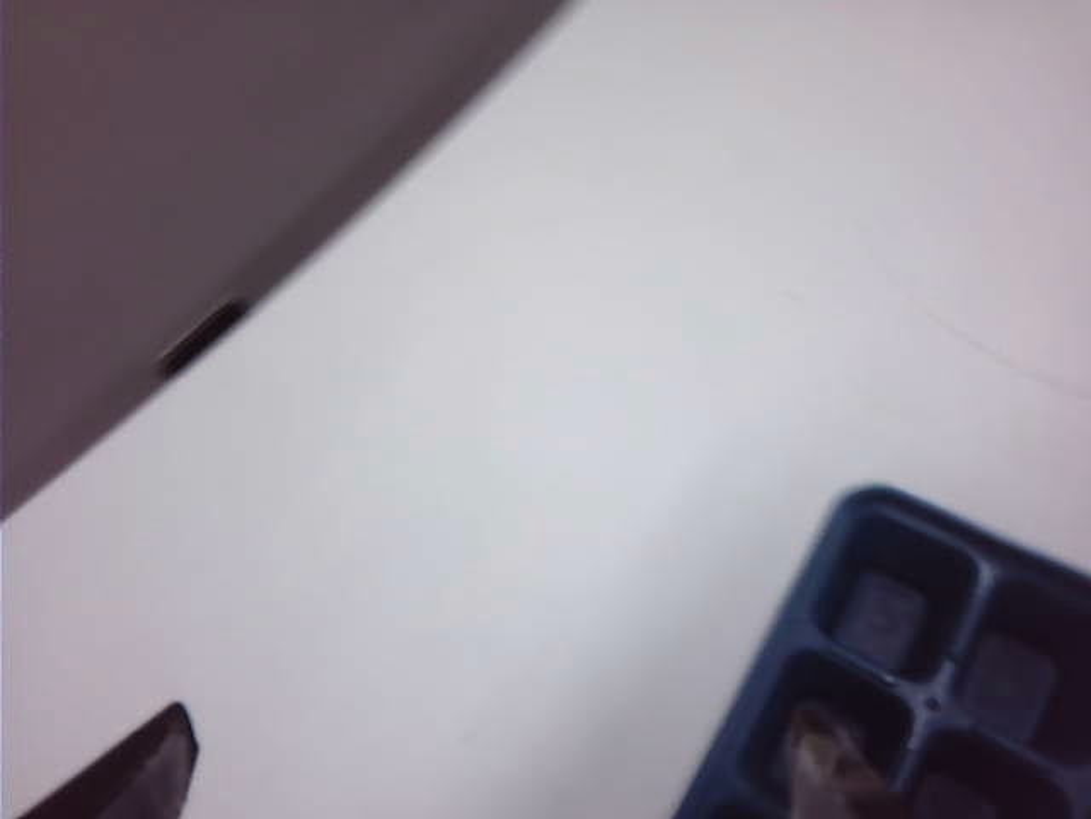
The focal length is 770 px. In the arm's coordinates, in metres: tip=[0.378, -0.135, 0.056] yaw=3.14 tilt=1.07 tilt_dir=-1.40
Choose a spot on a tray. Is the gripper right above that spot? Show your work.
Tray: at (953, 649)
Going straight down, the gripper lands at: (646, 799)
Gap right in the picture ≈ 0.070 m
Gap up in the picture ≈ 0.027 m
Picture right, in the arm's axes = (cos(yaw), sin(yaw)) = (cos(3.14), sin(3.14)) = (-1.000, 0.002)
Picture up, in the arm's axes = (-sin(yaw), cos(yaw)) = (-0.002, -1.000)
Move = gap right * picture right + gap up * picture up = 0.070 * (-1.000, 0.002) + 0.027 * (-0.002, -1.000) = (-0.070, -0.027) m
New position = tip + move = (0.378, -0.135) + (-0.070, -0.027) = (0.308, -0.162) m
Length of the move = sqrt((-0.070)^2 + (-0.027)^2) = 0.075 m
Lined up (within 0.02 m)? 0.075 >= 0.02, so no
